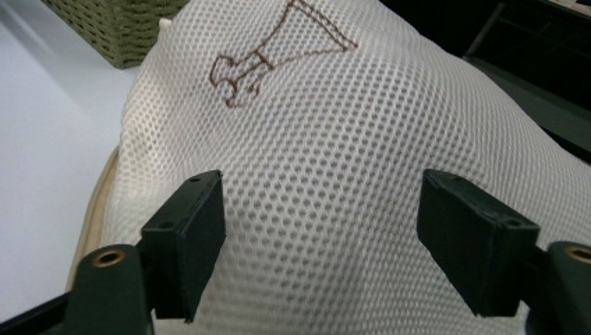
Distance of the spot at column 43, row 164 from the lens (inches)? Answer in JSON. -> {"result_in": 9.2}
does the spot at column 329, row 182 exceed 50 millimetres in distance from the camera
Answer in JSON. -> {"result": true}
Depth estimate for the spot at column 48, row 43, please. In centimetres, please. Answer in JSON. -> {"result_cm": 34.1}
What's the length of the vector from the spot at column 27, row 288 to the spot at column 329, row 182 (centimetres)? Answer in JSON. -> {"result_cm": 19.4}
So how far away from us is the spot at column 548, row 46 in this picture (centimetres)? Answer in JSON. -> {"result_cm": 145.6}
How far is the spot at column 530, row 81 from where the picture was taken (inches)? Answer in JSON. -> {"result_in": 62.9}
